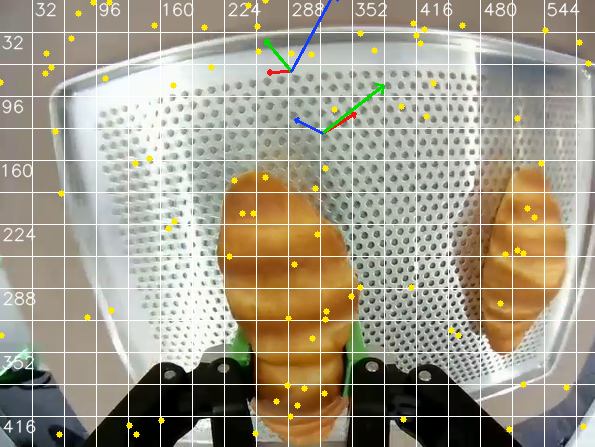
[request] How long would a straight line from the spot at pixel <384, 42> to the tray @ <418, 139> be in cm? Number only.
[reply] 6.2
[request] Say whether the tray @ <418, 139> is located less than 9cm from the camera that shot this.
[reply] No
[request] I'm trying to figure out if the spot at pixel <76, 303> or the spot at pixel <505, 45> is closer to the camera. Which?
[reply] spot at pixel <505, 45>
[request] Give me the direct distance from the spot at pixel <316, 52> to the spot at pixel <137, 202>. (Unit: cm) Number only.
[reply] 14.1
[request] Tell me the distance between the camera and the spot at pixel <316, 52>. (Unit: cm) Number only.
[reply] 17.2
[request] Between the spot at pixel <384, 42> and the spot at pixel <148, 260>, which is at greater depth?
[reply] spot at pixel <148, 260>
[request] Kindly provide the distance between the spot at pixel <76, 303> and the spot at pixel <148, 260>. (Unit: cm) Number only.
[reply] 8.4
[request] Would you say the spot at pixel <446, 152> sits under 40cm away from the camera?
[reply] Yes
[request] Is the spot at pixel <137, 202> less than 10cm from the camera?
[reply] No
